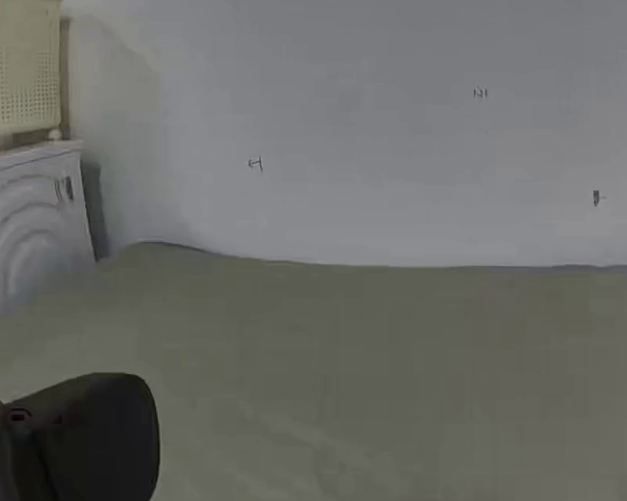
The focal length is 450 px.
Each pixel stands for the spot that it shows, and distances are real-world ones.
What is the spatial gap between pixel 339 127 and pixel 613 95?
762mm

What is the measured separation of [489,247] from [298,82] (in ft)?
2.324

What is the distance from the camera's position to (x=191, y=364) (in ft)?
2.563

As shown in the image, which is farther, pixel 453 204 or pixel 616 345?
pixel 453 204

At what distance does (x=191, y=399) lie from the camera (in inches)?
27.05

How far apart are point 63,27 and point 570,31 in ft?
5.566

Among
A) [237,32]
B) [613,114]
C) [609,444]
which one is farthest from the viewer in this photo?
[237,32]

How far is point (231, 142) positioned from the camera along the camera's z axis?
4.274 ft

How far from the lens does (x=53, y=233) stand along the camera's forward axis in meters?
1.259

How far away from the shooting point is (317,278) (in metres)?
1.153

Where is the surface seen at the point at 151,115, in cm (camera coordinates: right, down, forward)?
(-54.0, -41.1, 136.0)

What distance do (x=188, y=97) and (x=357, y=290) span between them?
777 millimetres

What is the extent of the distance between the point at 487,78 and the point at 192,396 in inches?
39.05

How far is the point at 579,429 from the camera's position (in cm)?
52.2

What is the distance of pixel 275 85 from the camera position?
1.204m

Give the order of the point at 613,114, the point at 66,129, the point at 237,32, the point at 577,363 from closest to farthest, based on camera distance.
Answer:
the point at 577,363 → the point at 613,114 → the point at 237,32 → the point at 66,129

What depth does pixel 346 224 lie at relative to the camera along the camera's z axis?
1.271m

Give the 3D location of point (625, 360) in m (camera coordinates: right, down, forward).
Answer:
(0.528, 0.217, 0.638)

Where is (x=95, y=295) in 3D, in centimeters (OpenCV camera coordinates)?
(-55.1, 12.8, 106.1)

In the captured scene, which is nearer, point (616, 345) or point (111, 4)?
point (616, 345)

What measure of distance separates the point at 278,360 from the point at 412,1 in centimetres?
92.5

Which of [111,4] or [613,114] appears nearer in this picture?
[613,114]

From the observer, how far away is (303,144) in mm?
1235
